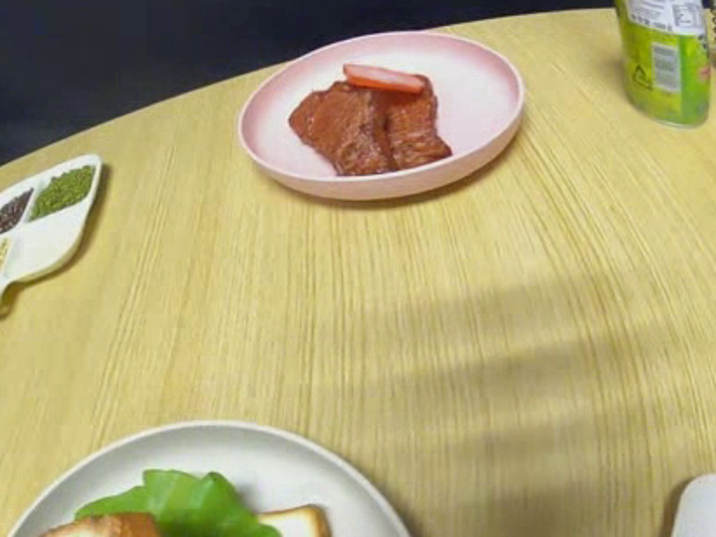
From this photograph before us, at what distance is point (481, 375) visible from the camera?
0.25m

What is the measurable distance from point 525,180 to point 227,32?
1.370ft

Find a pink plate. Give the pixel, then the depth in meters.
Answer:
[459,121], 0.378 meters

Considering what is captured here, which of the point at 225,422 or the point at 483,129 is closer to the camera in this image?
the point at 225,422

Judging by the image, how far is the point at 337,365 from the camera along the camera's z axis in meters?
0.28

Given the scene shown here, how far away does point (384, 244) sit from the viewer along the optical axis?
0.33m

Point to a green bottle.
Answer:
[655,16]

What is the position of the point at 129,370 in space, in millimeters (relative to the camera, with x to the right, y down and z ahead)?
(-131, 68, 307)

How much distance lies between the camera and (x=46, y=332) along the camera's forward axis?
1.154ft

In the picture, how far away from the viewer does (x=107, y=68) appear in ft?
2.06

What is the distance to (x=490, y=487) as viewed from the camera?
0.703 ft

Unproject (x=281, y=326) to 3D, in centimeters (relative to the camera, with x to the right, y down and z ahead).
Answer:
(-4.1, 3.6, 30.3)

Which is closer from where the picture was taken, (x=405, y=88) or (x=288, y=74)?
(x=405, y=88)

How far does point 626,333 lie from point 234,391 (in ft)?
0.65

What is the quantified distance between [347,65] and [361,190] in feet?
0.43

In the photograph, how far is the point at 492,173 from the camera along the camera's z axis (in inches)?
13.43

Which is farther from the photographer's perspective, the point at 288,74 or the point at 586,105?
the point at 288,74

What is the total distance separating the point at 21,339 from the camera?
354 millimetres

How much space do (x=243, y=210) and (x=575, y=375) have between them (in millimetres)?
246
